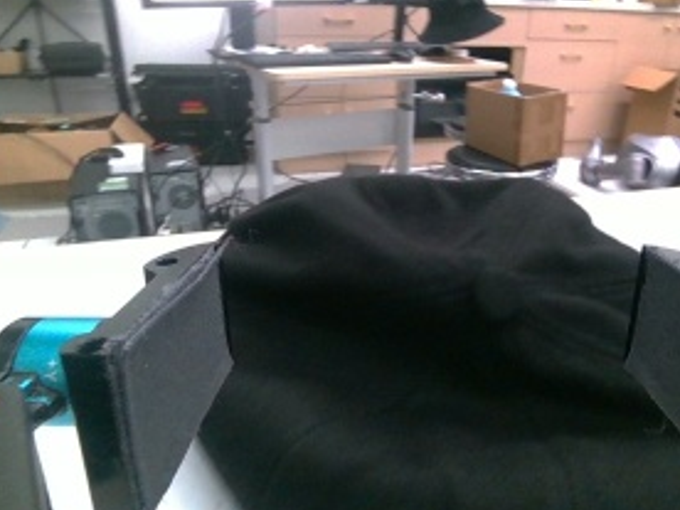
Prompt: how far away is the black hat @ (434, 360) from the surface at (599, 80)
(Unit: meters) Just the number.
Response: 3.14

Prompt: Of the black hat @ (434, 360) and the surface at (599, 80), which sits deeper in the scene?
Response: surface at (599, 80)

Prompt: What's the z-distance of the surface at (161, 102) from the camera in meters? Just the number.
Response: 2.61

Prompt: how far apart the surface at (161, 102) and the surface at (459, 163)
(Unit: meters) Just the number.
Response: 1.73

Prompt: Check which of the surface at (390, 129) and the surface at (65, 77) is farther from the camera.
Response: surface at (65, 77)

Prompt: Taking the surface at (459, 163) as the closer one, how much farther is the surface at (38, 107) in meters? Just the number.
Response: 1.28

